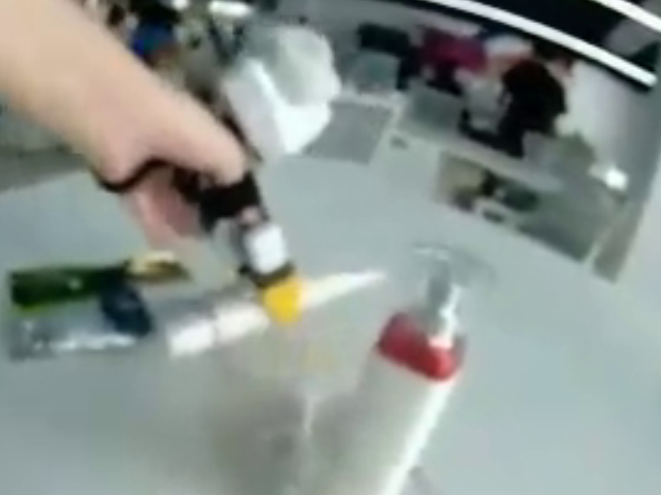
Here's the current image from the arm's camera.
[request] What's the camera's distance to the spot at [1, 392] (meters)? A rough figure will do. Answer in JSON.
[reply] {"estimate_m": 0.29}
[request] what depth is the tube seen at [226, 325] at
Answer in meters. A rough figure will do. Answer in JSON.
[reply] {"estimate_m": 0.36}
[request] whats closer to the camera the spot at [607, 478] or the spot at [392, 426]
Answer in JSON.
[reply] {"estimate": "spot at [392, 426]"}
[request] Roughly how far is the pump bottle seen at [382, 424] from the tube seen at [226, 325] in the actual scene (meters)? A rough figure will do. Answer in JSON.
[reply] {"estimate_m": 0.16}
